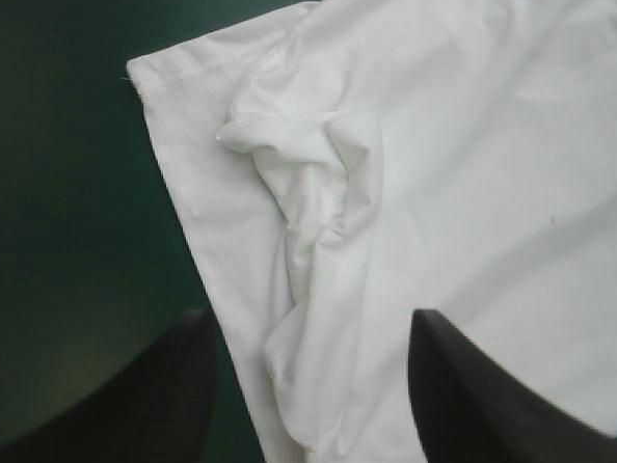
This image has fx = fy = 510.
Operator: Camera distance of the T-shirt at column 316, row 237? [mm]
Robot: 302 mm.
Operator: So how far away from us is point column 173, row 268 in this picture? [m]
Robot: That's 0.320 m.
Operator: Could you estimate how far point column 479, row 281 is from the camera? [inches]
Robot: Maybe 12.7 in.
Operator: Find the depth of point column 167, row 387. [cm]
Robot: Estimated at 8.6 cm.
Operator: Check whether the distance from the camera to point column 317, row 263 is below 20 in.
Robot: yes
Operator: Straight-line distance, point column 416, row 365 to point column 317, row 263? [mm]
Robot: It's about 179 mm.
